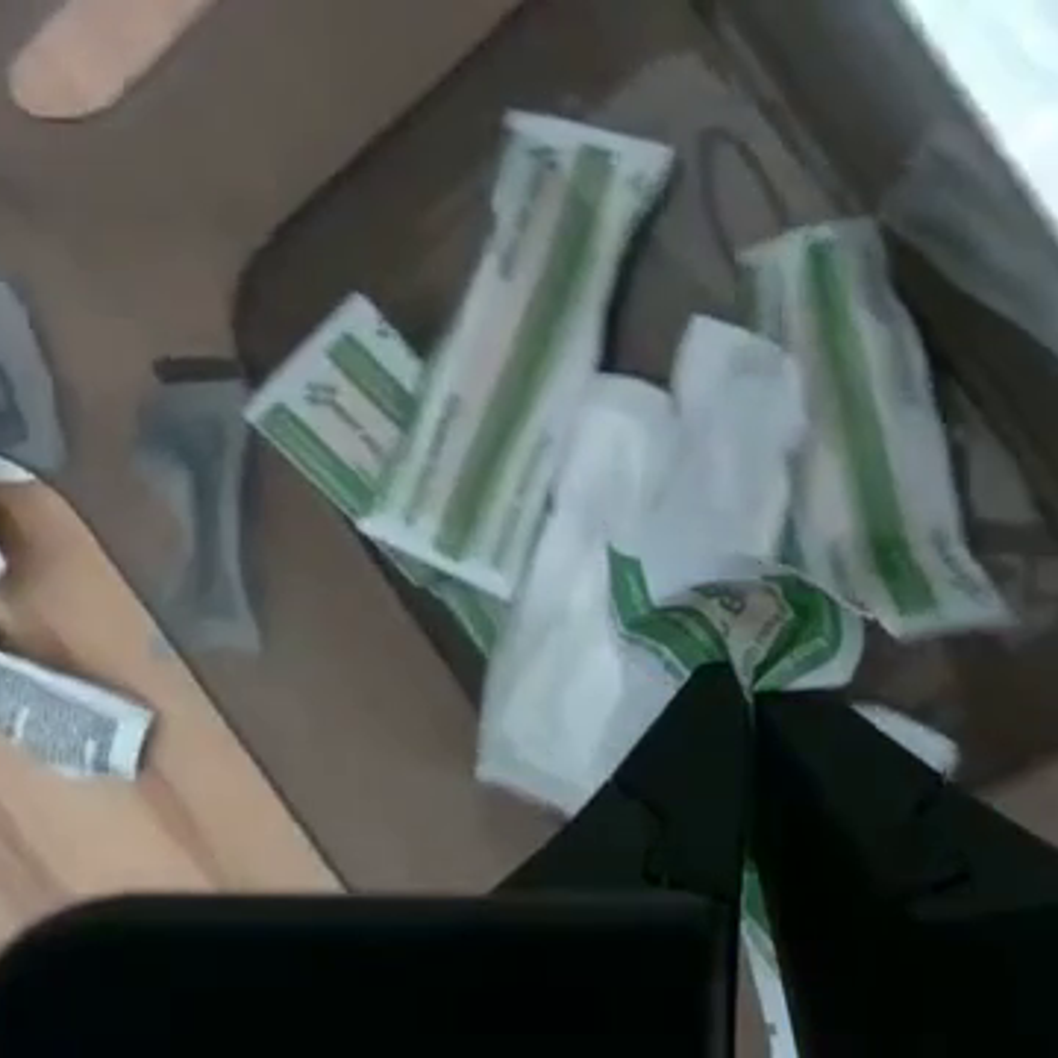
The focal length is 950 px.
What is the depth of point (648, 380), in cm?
18.2
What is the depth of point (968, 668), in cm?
17.9
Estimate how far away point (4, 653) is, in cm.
23.2
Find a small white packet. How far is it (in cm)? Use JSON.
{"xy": [63, 718], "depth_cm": 23.1}
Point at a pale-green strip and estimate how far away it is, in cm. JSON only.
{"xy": [592, 174], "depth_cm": 17.2}
